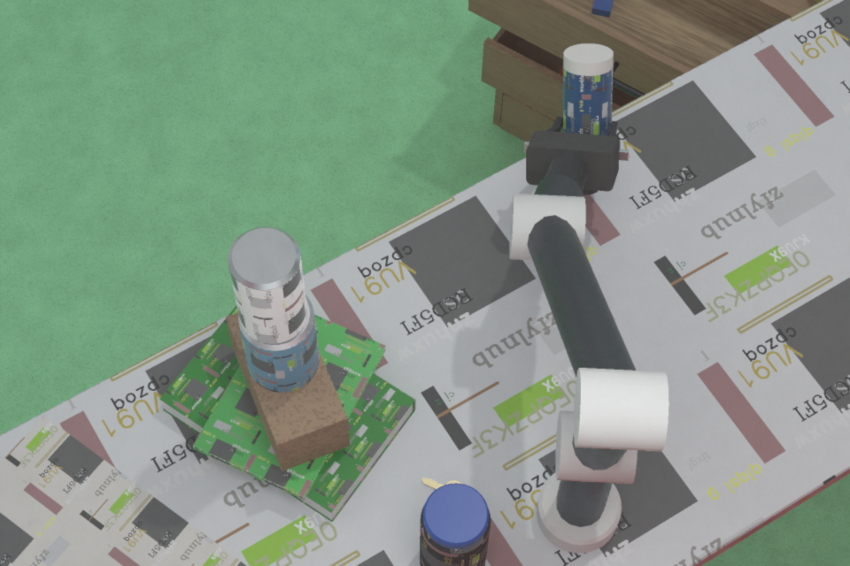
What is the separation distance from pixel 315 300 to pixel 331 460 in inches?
8.25

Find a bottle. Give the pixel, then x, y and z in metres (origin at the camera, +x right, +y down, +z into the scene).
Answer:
[587,90], at (0.180, -0.213, 1.809)

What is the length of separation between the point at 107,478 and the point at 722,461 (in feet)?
2.18

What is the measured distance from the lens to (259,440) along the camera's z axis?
173.1 centimetres

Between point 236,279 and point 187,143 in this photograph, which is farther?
point 187,143

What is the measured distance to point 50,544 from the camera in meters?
1.72

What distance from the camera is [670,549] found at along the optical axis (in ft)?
5.66

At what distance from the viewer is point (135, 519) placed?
68.23 inches

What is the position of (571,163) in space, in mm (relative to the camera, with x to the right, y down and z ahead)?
(155, -127, 1732)

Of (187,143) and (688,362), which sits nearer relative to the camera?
(688,362)

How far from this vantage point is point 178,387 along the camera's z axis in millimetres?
1770

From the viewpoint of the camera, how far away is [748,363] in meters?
1.82

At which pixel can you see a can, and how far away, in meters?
(268, 284), 1.472 meters

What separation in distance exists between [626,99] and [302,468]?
115.7 cm

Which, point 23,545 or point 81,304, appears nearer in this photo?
point 23,545

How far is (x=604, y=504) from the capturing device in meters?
1.66

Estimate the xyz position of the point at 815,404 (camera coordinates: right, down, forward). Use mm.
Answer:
(430, 134, 1802)

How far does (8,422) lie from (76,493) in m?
0.99

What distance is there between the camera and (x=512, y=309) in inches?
72.93
